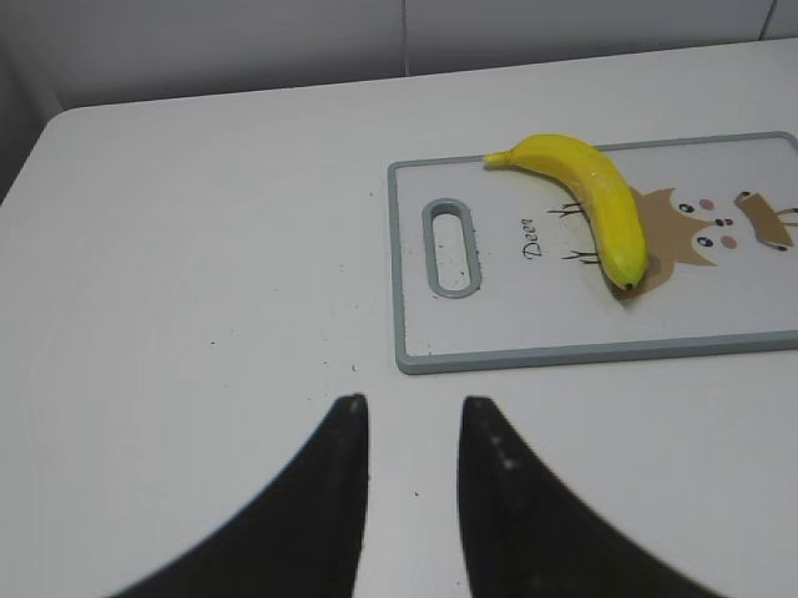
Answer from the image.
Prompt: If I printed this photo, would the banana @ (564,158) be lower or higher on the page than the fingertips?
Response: Higher.

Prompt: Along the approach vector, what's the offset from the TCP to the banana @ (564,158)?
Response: 401 mm.

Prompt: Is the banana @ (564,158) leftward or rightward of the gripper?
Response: Right.

